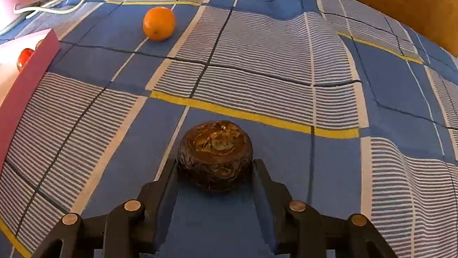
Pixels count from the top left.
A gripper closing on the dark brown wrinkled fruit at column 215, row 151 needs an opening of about 0.040 meters.
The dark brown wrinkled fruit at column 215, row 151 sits 0.112 meters from the camera.
